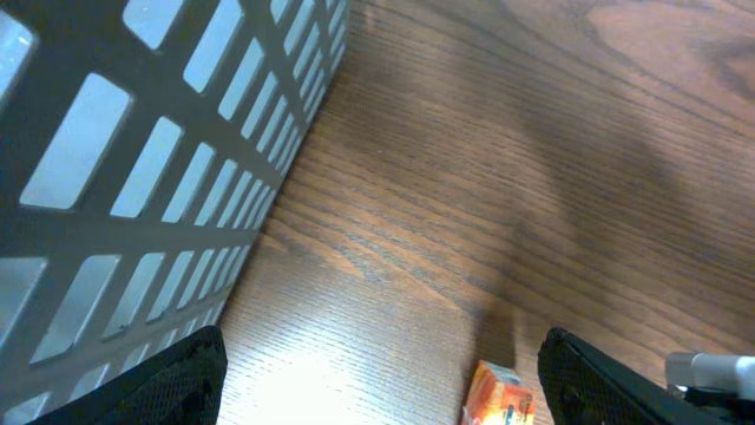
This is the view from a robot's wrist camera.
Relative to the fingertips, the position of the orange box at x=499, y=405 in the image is lower.
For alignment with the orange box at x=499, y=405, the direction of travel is right.
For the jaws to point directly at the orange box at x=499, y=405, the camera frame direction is down.
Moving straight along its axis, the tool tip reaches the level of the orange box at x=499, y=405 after 76 mm.
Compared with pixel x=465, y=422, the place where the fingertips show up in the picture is higher.
